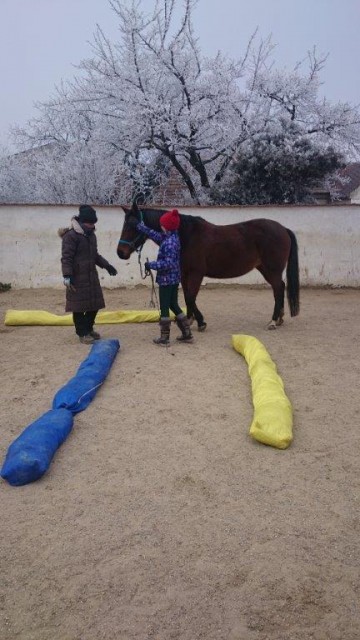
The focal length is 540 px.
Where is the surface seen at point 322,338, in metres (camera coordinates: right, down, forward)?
(1.84, 0.24, 6.93)

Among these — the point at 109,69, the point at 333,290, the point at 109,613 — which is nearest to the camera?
the point at 109,613

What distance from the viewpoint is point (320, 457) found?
3.59m

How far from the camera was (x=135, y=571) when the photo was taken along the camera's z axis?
8.04 feet

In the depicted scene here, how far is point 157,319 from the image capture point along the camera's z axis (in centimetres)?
798

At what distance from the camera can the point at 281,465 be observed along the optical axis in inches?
136

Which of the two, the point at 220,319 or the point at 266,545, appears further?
the point at 220,319

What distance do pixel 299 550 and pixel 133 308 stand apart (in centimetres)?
682

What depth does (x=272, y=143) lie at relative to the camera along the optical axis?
14312mm

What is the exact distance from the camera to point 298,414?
14.3 ft

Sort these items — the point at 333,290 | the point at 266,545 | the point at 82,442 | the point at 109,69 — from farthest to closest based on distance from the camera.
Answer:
the point at 109,69 → the point at 333,290 → the point at 82,442 → the point at 266,545

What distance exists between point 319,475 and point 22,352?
13.5 ft

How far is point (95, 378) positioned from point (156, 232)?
90.1 inches

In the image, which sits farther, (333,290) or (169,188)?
(169,188)

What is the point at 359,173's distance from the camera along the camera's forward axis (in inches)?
1213

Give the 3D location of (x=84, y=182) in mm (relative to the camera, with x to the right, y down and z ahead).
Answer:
(-2874, -4138, 16156)

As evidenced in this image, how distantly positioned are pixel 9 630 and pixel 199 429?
215 cm

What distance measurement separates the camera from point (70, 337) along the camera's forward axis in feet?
23.4

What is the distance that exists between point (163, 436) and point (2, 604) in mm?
1829

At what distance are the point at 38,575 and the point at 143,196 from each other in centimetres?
1482

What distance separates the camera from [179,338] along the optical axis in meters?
6.72

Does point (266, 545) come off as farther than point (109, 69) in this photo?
No

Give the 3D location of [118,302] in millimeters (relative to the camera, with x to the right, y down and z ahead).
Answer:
(-1123, -320, 9805)
